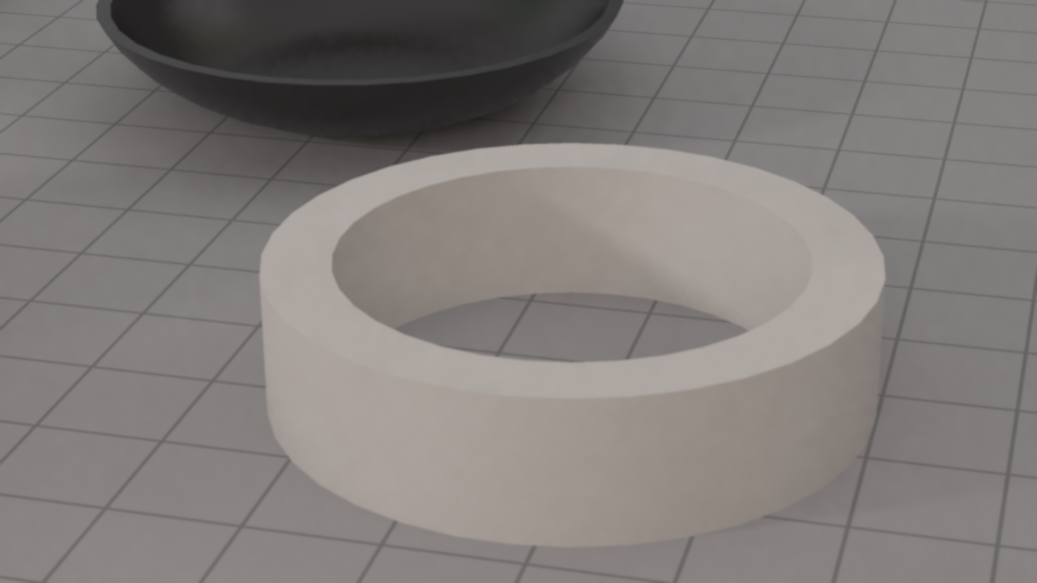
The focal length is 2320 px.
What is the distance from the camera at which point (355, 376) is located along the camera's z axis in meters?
0.335

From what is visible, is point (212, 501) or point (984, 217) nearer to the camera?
point (212, 501)

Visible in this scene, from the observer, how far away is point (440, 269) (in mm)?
403

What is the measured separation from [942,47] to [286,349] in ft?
0.774

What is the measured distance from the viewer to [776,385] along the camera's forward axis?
1.092 ft

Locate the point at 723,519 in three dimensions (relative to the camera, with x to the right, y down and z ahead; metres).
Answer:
(0.030, 0.033, 0.337)

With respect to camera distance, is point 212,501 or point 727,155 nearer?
point 212,501

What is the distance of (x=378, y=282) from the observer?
1.287 feet

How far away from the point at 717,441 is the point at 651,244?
0.080 meters

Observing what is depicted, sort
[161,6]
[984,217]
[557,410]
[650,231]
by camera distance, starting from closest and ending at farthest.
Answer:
[557,410]
[650,231]
[984,217]
[161,6]

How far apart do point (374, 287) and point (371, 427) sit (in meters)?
0.058

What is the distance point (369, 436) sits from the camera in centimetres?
33.8

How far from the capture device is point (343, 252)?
37.8 cm

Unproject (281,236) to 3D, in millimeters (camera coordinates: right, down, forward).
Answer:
(-38, -9, 376)

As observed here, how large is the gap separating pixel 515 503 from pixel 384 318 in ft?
0.240

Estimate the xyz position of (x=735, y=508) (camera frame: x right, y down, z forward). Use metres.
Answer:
(0.031, 0.031, 0.337)

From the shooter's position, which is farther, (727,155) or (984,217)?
(727,155)

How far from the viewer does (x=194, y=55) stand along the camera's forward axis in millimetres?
510

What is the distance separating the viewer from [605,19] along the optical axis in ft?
1.583

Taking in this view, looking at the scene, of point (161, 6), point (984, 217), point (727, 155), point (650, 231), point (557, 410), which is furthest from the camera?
point (161, 6)

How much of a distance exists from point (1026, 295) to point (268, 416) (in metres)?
0.137

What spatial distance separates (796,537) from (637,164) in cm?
9.1

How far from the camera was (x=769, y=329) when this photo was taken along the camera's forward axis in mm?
343
